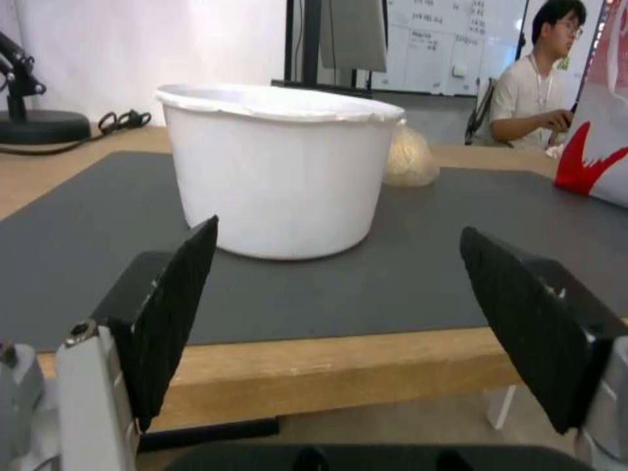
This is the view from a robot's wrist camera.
Query: Any idea how far the white bowl seen at (277, 173) is from point (386, 78)? No need to be exact. Answer in a sentence.
Result: The distance of the white bowl seen at (277, 173) from point (386, 78) is about 108 inches.
Query: Any idea how far point (59, 64) is from point (265, 400)? No need to be exact. Tell me briefly.
Result: The distance of point (59, 64) from point (265, 400) is about 31 inches.
Query: Any idea how far point (45, 426) is from point (137, 106)? No need to be exact. Tell me briefly.
Result: The distance of point (45, 426) from point (137, 106) is about 30 inches.
Query: Any idea how far point (359, 122) is from point (153, 282)? No need to be exact. Tell me briefly.
Result: The distance of point (359, 122) from point (153, 282) is about 7 inches.
Query: From the camera's point of view, is point (153, 282) or the white bowl seen at (277, 173) farther away? Answer in a sentence.
Result: Out of the white bowl seen at (277, 173) and point (153, 282), the one further from the camera is the white bowl seen at (277, 173).
